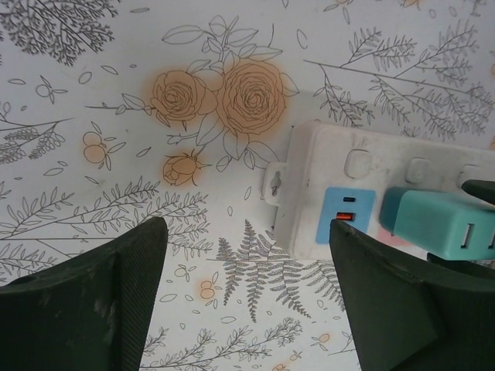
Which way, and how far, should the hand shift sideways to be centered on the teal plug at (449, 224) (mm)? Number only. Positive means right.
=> 93
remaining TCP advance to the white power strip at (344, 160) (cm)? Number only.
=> 3.5
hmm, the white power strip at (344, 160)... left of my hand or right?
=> right
